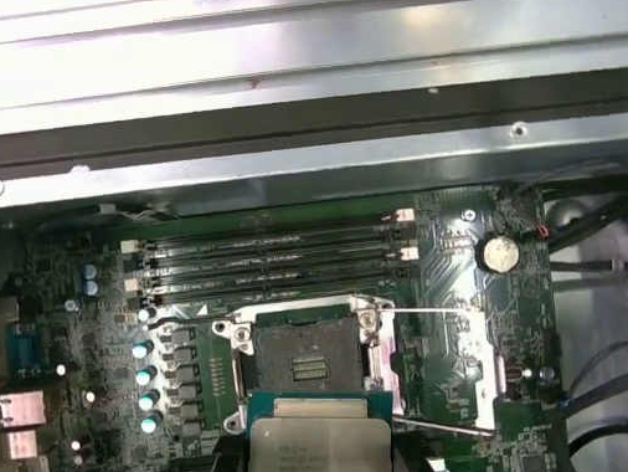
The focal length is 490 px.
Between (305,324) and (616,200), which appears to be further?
(616,200)

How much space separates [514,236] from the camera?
0.940ft

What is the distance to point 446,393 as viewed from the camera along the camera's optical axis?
0.280 m

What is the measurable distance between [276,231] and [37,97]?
170 mm

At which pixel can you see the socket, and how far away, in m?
[312,367], 0.273 m

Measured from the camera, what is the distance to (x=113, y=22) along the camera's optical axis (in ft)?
1.001

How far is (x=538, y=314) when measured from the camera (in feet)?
0.935

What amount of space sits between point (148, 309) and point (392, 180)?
5.85 inches

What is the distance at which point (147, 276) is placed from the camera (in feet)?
0.864

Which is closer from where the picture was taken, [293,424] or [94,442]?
[293,424]

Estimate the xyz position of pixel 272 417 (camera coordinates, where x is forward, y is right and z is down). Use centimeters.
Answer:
(14.1, -1.2, 5.4)

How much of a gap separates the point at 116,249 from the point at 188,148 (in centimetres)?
16.8

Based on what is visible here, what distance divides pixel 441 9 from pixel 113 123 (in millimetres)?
254

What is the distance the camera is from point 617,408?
11.79 inches

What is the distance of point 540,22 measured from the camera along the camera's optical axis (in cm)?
31.6

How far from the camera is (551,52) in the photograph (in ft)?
1.038

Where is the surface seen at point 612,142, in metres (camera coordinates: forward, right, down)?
(0.142, 0.083, -0.026)

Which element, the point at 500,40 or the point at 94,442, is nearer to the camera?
the point at 94,442
